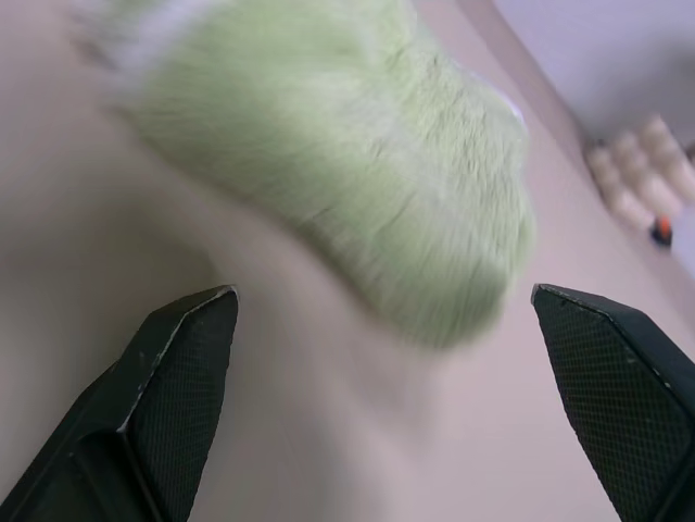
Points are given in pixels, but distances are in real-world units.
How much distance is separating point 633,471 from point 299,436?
6.5 centimetres

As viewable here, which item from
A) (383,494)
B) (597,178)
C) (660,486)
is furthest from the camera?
(597,178)

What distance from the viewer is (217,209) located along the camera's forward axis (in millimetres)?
106

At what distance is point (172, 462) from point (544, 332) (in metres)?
0.08

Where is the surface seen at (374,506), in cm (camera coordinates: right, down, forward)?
(0.7, 6.1, 10.6)

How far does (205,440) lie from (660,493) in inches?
2.89

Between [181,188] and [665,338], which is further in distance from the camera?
[181,188]

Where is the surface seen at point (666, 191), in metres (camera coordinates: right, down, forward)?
(0.320, -0.071, 0.426)

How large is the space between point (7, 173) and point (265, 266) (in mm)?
57

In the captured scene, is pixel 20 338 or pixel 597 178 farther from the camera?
pixel 597 178

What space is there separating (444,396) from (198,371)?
8.5cm

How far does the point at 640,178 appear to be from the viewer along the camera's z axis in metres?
0.44

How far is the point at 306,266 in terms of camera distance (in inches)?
4.67

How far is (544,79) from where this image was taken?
55.5 centimetres

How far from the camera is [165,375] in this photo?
6.6cm

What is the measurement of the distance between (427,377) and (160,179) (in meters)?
0.10

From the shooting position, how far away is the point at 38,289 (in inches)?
3.05

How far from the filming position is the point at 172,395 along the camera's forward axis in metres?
0.07

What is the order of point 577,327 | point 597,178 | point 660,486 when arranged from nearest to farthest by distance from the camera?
point 660,486 < point 577,327 < point 597,178

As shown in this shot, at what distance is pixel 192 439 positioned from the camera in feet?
0.24

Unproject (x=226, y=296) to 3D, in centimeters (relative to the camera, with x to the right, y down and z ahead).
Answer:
(-2.6, 0.7, 9.1)

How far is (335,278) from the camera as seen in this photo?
0.403 feet
